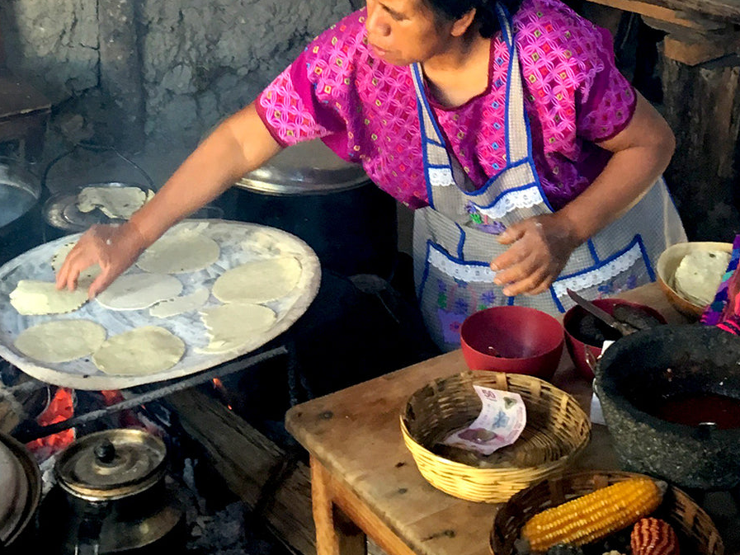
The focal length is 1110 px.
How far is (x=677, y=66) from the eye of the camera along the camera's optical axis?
180 inches

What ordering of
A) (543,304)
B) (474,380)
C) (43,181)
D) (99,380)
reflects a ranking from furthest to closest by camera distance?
1. (43,181)
2. (543,304)
3. (99,380)
4. (474,380)

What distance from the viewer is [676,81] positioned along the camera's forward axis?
182 inches

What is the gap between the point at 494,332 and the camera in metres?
2.09

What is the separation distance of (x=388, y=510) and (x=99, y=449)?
81 centimetres

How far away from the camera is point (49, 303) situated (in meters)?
2.87

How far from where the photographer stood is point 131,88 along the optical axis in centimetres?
520

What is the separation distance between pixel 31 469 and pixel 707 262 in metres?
1.46

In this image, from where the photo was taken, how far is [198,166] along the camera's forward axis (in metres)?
2.75

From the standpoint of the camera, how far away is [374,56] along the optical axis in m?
2.67

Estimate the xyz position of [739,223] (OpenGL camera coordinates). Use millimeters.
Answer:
(1753, 261, -5389)

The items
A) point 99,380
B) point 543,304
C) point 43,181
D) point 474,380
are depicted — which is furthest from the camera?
point 43,181

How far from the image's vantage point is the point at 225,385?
130 inches

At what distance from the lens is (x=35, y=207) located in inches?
143

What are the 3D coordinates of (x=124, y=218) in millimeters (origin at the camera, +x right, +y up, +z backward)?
(-810, 193, -3596)

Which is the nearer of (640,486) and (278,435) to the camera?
(640,486)

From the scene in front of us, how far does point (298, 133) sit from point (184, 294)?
615 millimetres

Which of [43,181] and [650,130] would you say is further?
[43,181]

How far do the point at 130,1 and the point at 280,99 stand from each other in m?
2.58

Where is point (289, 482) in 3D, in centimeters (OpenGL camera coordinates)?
(-21, -53, -288)

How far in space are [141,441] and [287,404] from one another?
3.24 feet

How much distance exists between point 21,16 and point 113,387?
9.27ft

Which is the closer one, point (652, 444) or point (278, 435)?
point (652, 444)
